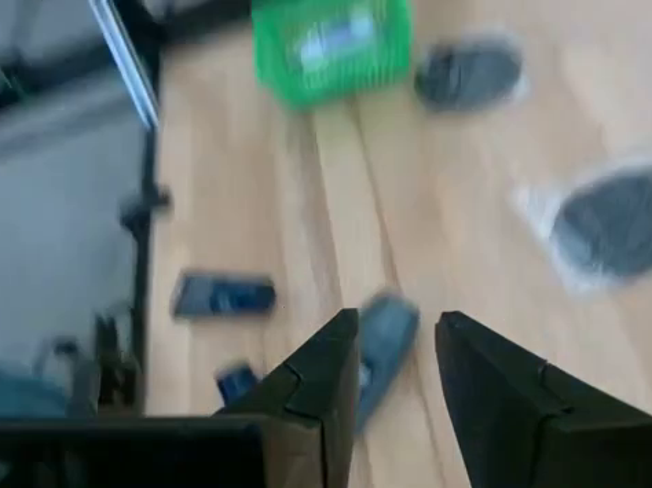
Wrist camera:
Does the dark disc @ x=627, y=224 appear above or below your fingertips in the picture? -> Above
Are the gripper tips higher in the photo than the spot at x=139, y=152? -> No
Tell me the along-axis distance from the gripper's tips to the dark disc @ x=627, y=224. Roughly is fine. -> 21 cm
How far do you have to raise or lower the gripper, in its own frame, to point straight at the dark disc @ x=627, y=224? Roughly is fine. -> Down by 4 cm
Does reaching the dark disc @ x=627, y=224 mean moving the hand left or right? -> Right
